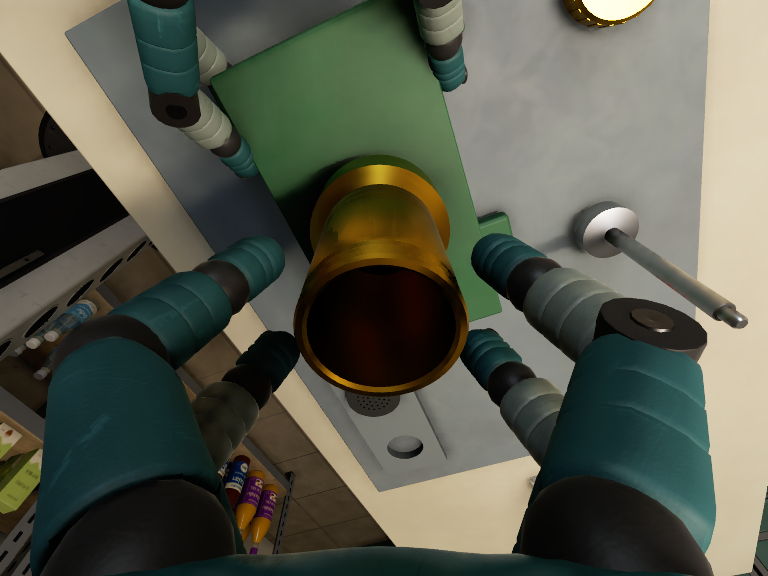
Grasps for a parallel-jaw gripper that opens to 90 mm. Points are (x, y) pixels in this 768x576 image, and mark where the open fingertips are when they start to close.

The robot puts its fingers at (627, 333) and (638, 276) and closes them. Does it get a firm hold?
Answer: No

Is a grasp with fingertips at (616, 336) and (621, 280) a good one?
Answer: No

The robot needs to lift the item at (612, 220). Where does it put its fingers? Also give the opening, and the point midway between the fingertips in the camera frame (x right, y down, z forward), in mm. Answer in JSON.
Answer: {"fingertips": [[672, 314], [723, 270]], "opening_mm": 35, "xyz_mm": [184, 3, 217]}

